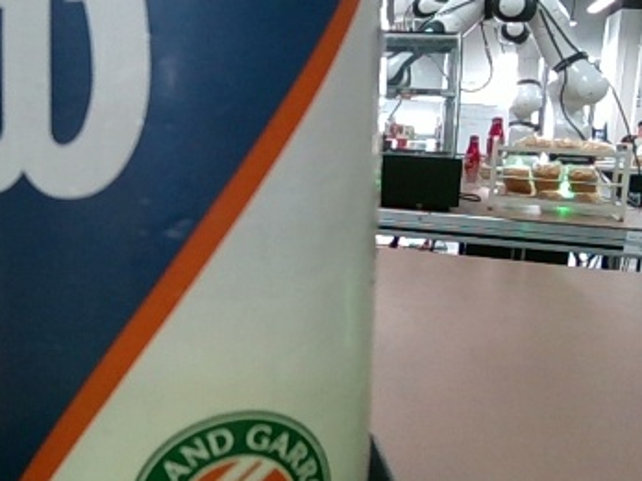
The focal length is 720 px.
Any idea how far the point at (115, 387) is from the point at (604, 356), in centimeters? Number only. -> 61.4
Tell me how far into the scene the point at (115, 387) sits, measured from the camera. Answer in centimeters. Number only. -> 8.7
Answer this for the image: the point at (604, 356) closer to the camera than the point at (58, 382)? Write 1 for yes and 0 for no. -> 0
How far back from the lens is the point at (84, 411), in centimeters? Number only. -> 8.8
Need depth of the point at (419, 357) from the camera. Answer in centimeters. Number only. -> 58.3
Estimate depth: the point at (213, 219). Answer in centimeters. Number only. -> 8.6
